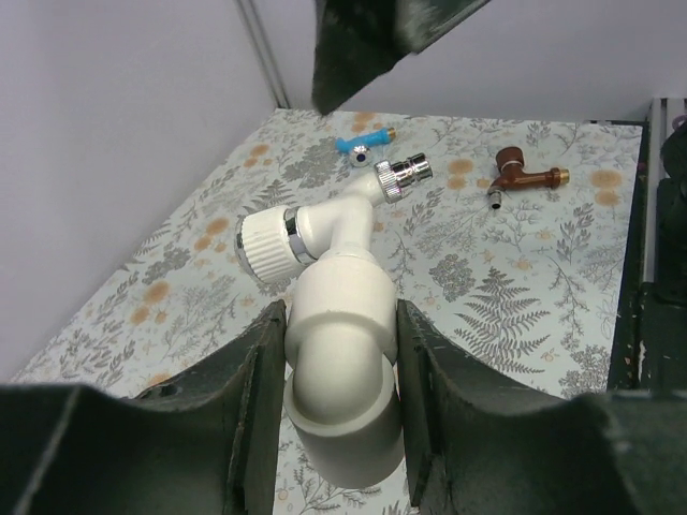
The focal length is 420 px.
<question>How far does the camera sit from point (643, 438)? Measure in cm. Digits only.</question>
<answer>3.2</answer>
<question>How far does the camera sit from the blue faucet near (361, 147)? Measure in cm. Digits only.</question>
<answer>70.7</answer>
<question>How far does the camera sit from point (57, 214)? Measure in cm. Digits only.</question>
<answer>60.4</answer>
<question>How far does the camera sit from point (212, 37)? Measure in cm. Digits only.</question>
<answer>78.2</answer>
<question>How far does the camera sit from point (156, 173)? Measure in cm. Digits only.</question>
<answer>73.3</answer>
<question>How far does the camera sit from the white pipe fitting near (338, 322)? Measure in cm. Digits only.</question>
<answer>12.4</answer>
